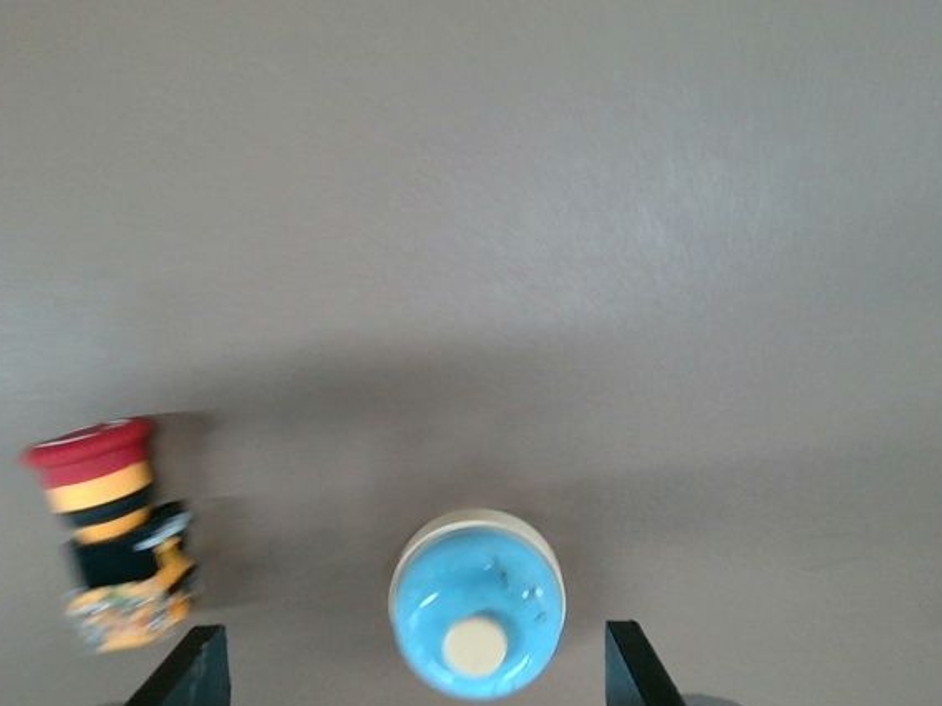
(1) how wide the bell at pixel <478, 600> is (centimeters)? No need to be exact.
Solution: 6 cm
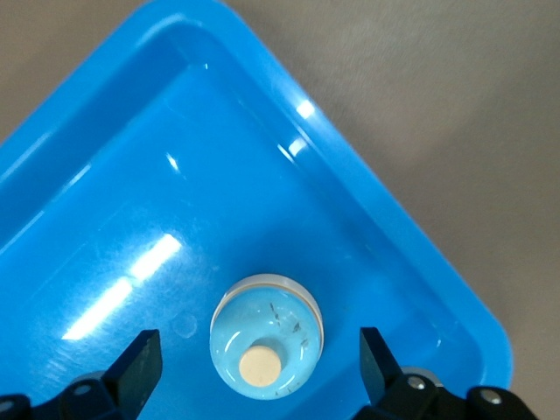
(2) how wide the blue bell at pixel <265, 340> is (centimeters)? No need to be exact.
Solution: 6 cm
